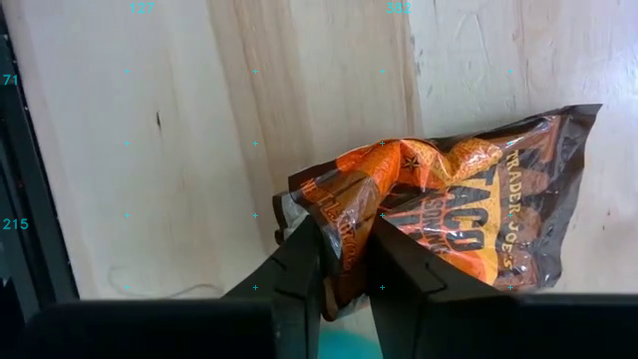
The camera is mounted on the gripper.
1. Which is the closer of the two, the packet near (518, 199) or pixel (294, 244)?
Pixel (294, 244).
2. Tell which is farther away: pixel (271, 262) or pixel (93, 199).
Pixel (93, 199).
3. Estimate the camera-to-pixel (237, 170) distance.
13.8 cm.
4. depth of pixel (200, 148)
13.4 cm.
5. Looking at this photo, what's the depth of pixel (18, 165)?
12.4 cm.
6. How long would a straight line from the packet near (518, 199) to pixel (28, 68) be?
19.9 cm.
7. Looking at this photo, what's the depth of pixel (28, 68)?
12.2 cm.
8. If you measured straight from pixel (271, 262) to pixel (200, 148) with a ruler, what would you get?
7.8 cm.
